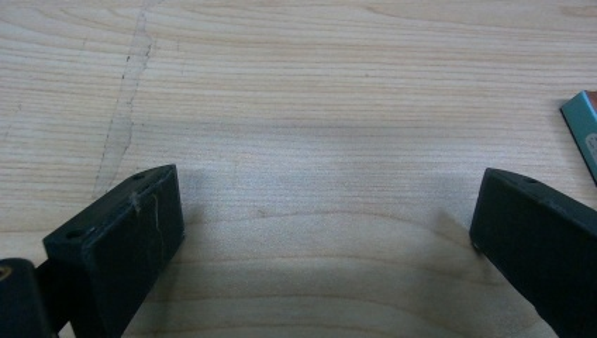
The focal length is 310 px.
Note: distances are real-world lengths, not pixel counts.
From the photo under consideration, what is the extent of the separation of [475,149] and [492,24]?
69mm

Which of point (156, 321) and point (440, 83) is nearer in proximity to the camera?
point (156, 321)

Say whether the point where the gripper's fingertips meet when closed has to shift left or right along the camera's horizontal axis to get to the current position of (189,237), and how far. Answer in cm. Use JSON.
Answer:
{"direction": "left", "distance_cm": 4.4}

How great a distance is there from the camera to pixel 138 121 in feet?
0.380

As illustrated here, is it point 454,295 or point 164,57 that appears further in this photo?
point 164,57

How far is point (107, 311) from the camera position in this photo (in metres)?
0.060

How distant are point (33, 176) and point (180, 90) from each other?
0.195 ft

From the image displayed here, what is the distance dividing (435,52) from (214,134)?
99 millimetres

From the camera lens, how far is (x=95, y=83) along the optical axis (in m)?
0.124

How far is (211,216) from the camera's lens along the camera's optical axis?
0.100 meters

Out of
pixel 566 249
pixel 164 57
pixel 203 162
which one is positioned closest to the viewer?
pixel 566 249

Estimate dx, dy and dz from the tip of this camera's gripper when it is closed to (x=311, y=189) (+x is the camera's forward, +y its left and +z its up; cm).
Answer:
(-1.0, 0.5, 0.1)

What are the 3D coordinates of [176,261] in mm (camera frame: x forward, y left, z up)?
(94, 38, -28)

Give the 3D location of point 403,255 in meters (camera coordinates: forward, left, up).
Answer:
(0.095, -0.032, -0.027)

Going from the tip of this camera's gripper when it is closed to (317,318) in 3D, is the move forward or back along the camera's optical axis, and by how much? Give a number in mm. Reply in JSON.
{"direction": "back", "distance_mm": 26}

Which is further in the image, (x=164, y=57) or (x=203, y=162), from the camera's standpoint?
(x=164, y=57)

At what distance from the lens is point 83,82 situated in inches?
4.89

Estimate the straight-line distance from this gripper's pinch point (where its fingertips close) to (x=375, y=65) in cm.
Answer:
5.7

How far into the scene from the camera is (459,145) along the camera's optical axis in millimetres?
111

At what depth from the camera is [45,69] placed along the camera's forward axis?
12.7 cm

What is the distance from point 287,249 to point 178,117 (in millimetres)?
66

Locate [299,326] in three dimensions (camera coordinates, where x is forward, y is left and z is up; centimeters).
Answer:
(8.6, 0.0, -4.4)

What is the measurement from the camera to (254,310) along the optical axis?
0.088m

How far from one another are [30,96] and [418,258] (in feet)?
0.516

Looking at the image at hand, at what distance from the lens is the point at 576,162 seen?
0.108m

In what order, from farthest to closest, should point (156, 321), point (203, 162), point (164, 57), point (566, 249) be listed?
point (164, 57) > point (203, 162) > point (156, 321) > point (566, 249)
